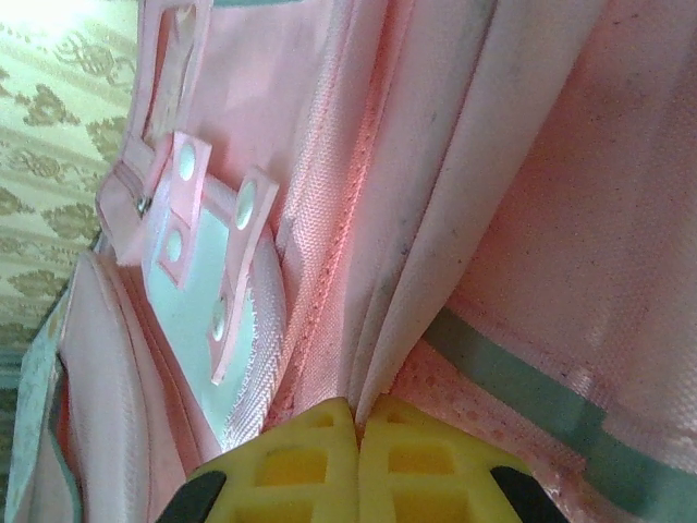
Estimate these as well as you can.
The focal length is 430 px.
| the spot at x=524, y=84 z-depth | 2.7 inches |
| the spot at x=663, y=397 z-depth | 2.6 inches |
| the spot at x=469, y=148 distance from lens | 2.9 inches |
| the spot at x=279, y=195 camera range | 4.6 inches |
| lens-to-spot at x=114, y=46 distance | 14.4 inches |
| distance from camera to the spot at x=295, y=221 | 3.9 inches |
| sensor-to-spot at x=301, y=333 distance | 4.0 inches |
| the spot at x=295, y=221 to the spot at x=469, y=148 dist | 1.7 inches |
